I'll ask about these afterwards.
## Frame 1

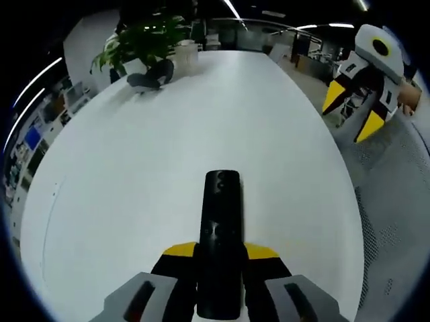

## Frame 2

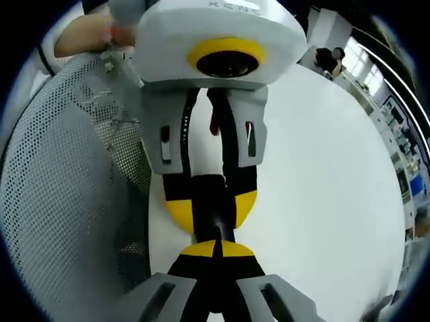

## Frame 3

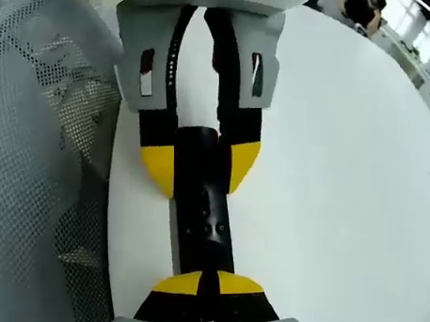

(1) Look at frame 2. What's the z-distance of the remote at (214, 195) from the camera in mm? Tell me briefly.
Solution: 141 mm, roughly.
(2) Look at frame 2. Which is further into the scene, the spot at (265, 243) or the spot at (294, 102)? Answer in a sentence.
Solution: The spot at (294, 102) is further away.
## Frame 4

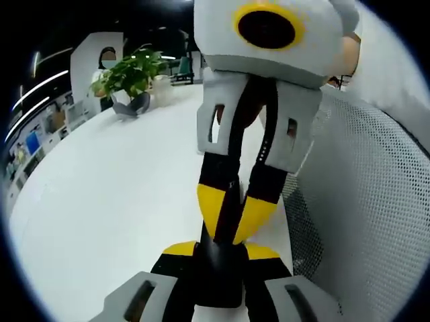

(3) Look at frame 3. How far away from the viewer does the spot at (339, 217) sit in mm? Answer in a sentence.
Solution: It's roughly 166 mm from the lens.
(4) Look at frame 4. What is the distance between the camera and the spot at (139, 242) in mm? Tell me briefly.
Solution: 120 mm, roughly.
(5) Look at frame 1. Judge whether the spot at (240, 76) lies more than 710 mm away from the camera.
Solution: no
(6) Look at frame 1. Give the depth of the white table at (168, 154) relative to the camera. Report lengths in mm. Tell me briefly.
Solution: About 190 mm.
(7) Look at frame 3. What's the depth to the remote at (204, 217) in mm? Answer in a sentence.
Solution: That's 137 mm.
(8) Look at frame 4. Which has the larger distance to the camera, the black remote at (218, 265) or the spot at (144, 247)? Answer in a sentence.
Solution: The spot at (144, 247) is the more distant one.
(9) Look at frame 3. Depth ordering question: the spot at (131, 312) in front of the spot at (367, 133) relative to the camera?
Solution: yes
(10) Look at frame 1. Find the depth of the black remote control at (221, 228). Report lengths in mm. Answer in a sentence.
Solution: It's roughly 109 mm from the lens.
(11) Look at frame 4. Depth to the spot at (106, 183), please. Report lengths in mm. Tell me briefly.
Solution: Maybe 182 mm.
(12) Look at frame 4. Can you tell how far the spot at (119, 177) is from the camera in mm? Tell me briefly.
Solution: Estimated at 196 mm.
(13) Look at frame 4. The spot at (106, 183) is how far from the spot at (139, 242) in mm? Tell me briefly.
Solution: Approximately 138 mm.
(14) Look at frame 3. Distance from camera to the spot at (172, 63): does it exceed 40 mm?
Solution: yes
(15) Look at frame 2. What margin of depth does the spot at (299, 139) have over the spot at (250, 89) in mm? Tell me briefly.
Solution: 136 mm farther.
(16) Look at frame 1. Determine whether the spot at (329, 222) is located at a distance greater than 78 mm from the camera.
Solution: yes
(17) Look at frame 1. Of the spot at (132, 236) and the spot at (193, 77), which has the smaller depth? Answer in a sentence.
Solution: Pretty sure it's the spot at (132, 236).
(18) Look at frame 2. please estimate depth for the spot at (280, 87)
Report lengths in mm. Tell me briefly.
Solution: About 302 mm.
